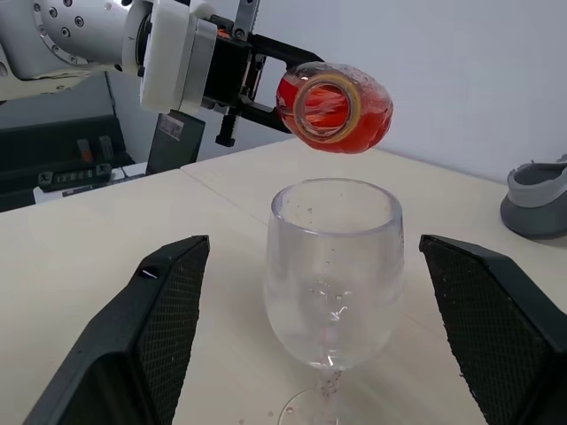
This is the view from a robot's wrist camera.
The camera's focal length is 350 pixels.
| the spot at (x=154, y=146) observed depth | 960 mm |
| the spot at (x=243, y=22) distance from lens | 186 mm |
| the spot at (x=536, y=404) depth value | 62 mm |
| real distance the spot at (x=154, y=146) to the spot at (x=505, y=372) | 999 mm |
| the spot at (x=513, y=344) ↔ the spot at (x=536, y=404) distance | 10 mm |
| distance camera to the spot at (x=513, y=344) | 66 mm |
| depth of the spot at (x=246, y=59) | 191 mm |
